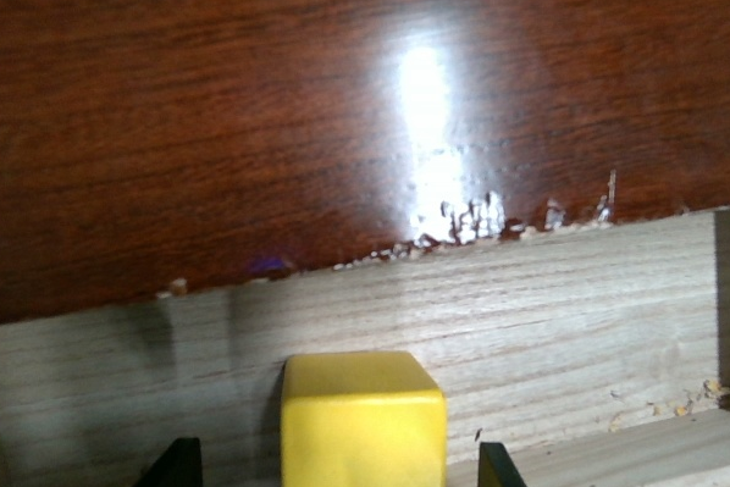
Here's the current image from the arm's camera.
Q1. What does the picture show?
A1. A yellow block sits between dark gripper tips in a pale wooden space, beside a glossy reddish-brown wood panel with a chipped edge.

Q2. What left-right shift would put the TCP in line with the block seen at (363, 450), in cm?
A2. 0.7cm to the right

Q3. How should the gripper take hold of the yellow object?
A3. By its two opposite sides

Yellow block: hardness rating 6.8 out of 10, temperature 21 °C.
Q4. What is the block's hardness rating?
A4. 6.8 out of 10

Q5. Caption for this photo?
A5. Yellow block below a chipped wood panel

